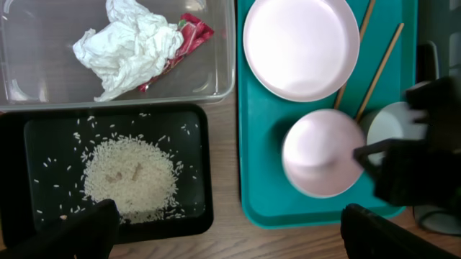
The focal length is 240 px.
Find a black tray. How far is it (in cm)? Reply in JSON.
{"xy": [37, 132], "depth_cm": 33.0}
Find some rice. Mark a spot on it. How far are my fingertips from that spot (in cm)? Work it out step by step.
Where the fingertips would meet: pixel (228, 213), depth ≈ 9.5 cm
Rice: pixel (130, 172), depth ≈ 35.0 cm
Ahead = object depth - fingertip depth = 35.0 - 9.5 = 25.5 cm
Right of the fingertips ≈ -15.0 cm
Down from the fingertips ≈ 2.9 cm
Straight-line distance = √(ahead² + right² + down²) = √(25.5² + (-15.0)² + 2.9²) = 29.7 cm
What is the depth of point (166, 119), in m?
0.35
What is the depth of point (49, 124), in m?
0.33
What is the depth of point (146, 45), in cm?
29.4
